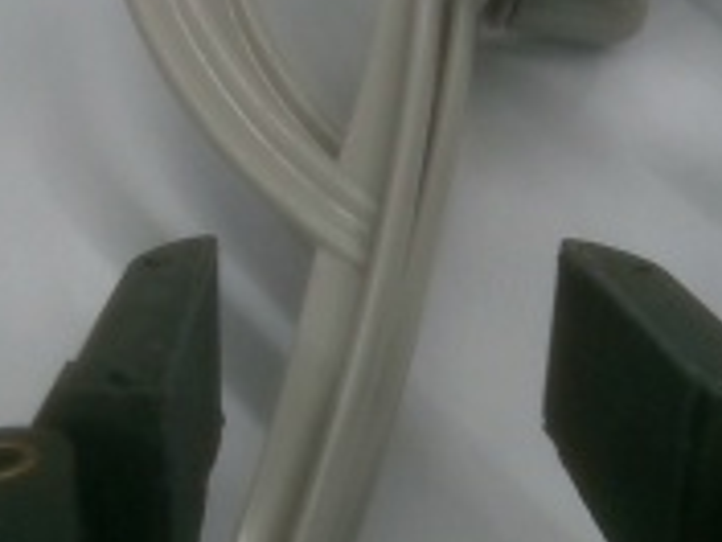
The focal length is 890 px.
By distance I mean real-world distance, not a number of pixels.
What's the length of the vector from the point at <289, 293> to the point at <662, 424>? ~7.8 centimeters
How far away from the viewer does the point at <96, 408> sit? ~6.8 centimeters
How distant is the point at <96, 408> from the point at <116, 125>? ~9.6 centimeters
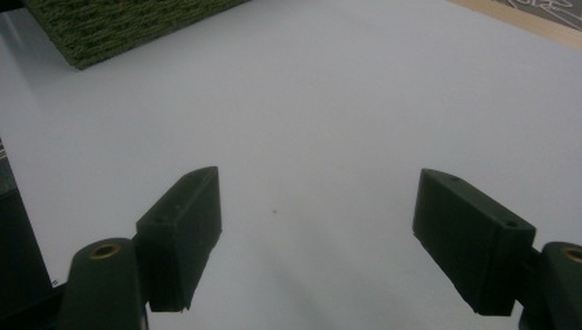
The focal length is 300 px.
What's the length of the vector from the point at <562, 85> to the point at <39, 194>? ~46.0 centimeters
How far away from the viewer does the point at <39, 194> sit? ~22.1 centimeters
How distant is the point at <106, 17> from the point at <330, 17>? ~24.6 centimeters
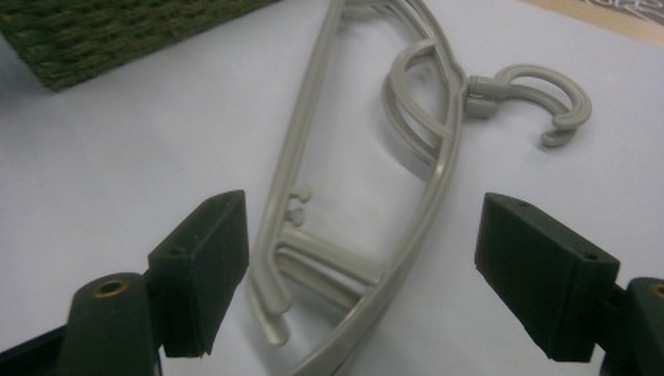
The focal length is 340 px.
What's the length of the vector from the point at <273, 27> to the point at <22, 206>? ~25.4 centimeters
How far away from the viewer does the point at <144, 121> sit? ~25.9 centimeters
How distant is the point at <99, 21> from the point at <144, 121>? ~10.0 centimeters
